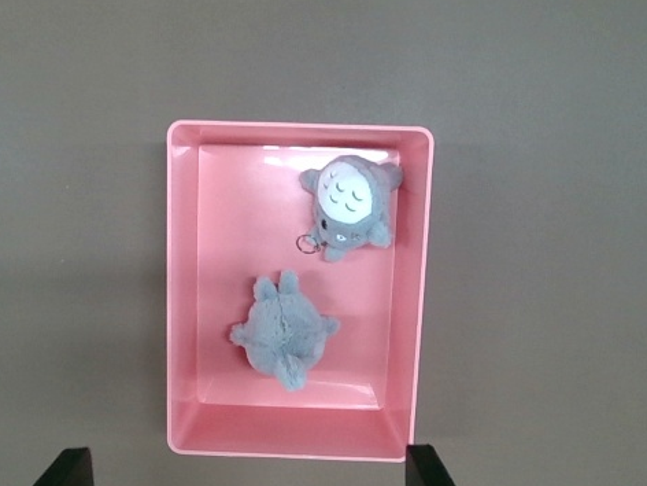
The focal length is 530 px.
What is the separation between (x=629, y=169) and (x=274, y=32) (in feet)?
1.341

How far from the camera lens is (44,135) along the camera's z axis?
0.562m

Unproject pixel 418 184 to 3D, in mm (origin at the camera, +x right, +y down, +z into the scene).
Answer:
(90, -55, 519)

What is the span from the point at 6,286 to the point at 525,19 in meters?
0.637

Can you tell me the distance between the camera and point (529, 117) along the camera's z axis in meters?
0.586

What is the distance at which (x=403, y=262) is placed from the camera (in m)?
0.562

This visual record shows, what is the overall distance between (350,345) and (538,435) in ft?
0.802

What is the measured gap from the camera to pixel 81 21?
552 millimetres

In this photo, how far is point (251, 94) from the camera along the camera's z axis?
570 mm

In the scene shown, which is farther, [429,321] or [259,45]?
[429,321]

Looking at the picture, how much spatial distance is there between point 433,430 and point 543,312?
183 millimetres

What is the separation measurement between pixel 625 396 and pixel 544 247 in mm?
200

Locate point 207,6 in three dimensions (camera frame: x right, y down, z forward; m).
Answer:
(-0.123, -0.249, 0.558)

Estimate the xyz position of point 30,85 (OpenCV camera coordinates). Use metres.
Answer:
(-0.317, -0.171, 0.556)

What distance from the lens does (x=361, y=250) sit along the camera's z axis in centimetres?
59.3

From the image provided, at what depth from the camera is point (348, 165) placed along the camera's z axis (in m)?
0.523

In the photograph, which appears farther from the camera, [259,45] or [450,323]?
[450,323]

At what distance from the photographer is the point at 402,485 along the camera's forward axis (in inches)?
24.48

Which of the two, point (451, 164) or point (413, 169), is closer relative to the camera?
point (413, 169)

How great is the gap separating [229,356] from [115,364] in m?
0.133

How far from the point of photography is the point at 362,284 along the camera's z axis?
597mm
